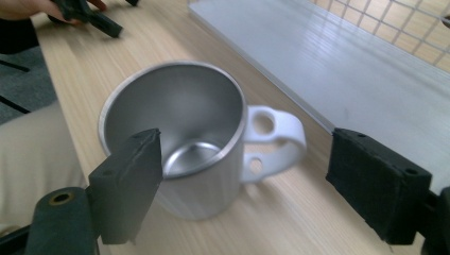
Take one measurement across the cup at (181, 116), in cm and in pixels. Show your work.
Actual size ≈ 12.8 cm
Opposite edges: (136, 73), (251, 182)
Size in the image = sqrt((251 - 136)^2 + (182 - 73)^2) = 158 px
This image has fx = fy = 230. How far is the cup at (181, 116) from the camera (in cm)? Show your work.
Depth = focal length * actual size / size in the image = 230 * 12.8 / 158 = 18.6 cm
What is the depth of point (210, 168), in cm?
12.6
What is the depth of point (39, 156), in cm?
35.4
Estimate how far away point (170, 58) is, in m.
0.32
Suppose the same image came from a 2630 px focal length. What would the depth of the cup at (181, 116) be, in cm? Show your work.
Depth = focal length * actual size / size in the image = 2630 * 12.8 / 158 = 213.1 cm
